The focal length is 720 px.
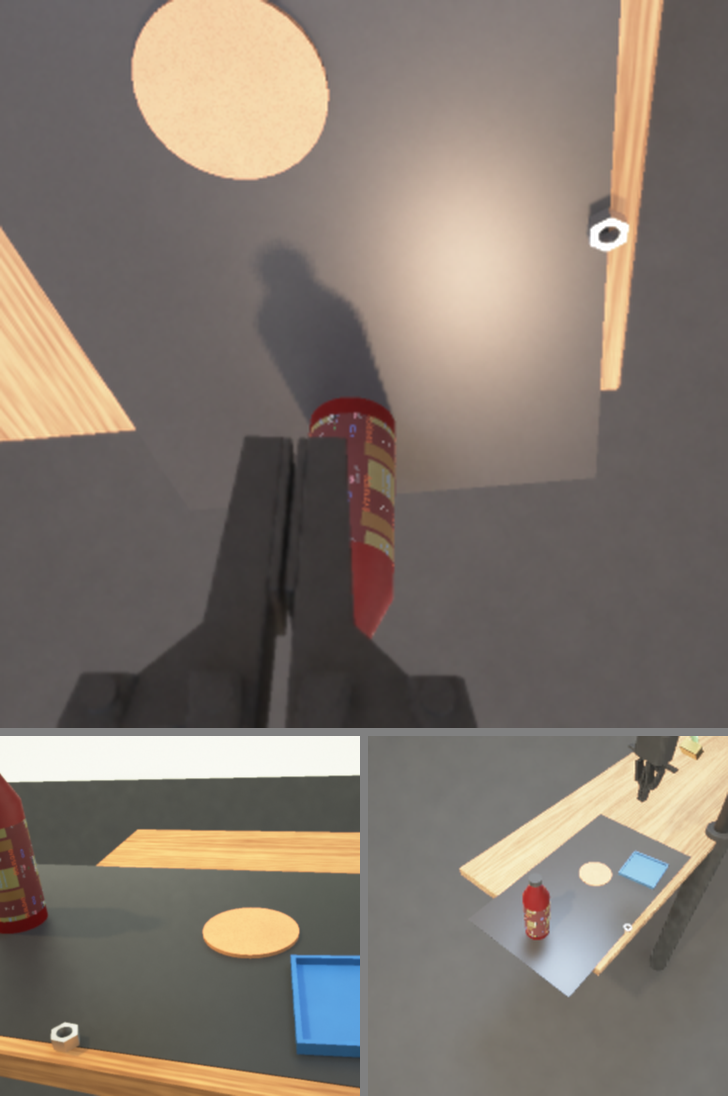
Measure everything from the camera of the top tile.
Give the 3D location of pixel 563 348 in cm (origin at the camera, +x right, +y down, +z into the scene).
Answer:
(13.0, -1.0, 47.1)

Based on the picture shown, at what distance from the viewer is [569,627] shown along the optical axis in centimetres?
265.5

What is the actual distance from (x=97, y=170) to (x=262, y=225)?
0.091 meters

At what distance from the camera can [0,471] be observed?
206.6cm

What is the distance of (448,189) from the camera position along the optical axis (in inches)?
15.30

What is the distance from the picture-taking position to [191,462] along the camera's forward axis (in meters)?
0.578

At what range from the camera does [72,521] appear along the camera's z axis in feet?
7.358

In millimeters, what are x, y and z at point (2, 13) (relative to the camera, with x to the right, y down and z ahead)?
(-165, -161, 332)

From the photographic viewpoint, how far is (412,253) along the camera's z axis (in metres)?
0.421

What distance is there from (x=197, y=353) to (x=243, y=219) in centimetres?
11.7

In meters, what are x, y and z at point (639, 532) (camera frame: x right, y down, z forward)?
(0.833, 0.509, 2.170)

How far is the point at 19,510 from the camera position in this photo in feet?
7.256

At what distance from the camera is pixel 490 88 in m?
0.347

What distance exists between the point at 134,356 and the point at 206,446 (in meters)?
0.103

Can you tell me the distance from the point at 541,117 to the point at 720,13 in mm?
967

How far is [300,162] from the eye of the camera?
1.249ft
